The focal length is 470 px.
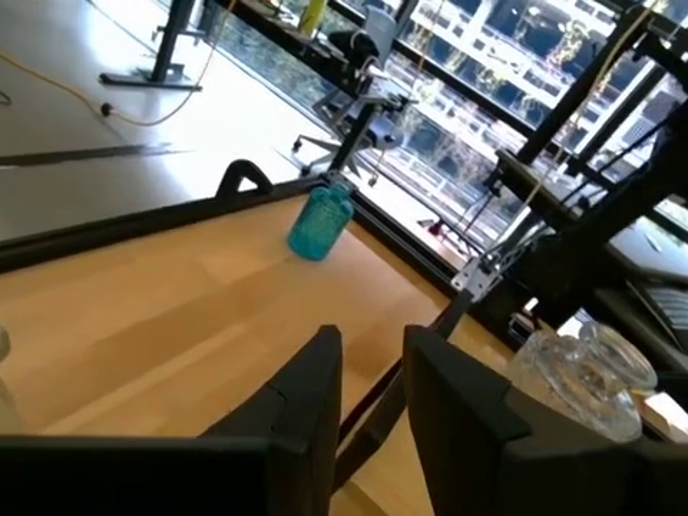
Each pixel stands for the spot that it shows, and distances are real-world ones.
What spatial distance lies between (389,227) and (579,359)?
0.593 metres

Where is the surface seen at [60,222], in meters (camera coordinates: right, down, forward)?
(-1.001, -0.124, 1.594)

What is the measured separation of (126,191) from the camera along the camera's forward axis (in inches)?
75.22

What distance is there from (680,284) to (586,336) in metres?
1.065

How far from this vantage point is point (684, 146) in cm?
53.8

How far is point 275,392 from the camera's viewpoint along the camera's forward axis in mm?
71

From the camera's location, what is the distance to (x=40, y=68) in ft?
7.494

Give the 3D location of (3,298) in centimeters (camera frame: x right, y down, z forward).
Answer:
(-27.8, 3.3, 36.5)

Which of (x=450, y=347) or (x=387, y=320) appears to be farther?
(x=387, y=320)

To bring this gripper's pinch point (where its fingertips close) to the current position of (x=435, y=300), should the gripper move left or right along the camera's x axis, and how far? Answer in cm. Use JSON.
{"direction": "right", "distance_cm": 13.5}

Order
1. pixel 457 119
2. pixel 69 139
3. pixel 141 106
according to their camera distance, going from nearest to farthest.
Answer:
pixel 69 139 → pixel 141 106 → pixel 457 119

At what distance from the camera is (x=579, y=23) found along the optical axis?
9.035 ft

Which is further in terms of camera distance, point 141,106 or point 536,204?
point 141,106

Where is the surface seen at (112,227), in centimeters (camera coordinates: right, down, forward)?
(-23.8, -3.2, 46.6)

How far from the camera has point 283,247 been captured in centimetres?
63.0

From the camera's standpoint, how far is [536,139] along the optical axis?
1.178 metres

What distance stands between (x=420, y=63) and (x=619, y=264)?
2.621m

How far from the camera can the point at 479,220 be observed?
3148 mm

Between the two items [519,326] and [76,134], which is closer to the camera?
[519,326]

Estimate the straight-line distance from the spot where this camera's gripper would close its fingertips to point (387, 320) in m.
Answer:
0.520

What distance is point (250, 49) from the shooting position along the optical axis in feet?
11.263

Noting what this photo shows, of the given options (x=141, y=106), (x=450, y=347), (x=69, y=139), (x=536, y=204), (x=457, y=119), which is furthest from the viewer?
(x=457, y=119)

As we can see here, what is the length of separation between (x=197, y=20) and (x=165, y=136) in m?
1.429

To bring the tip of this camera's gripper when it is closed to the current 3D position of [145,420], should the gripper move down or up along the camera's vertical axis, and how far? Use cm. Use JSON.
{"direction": "down", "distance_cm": 10.5}

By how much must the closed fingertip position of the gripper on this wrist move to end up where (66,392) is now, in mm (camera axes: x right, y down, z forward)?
(-213, 80, 225)

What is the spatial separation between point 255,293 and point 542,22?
118.48 inches

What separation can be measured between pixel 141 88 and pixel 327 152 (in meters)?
1.212
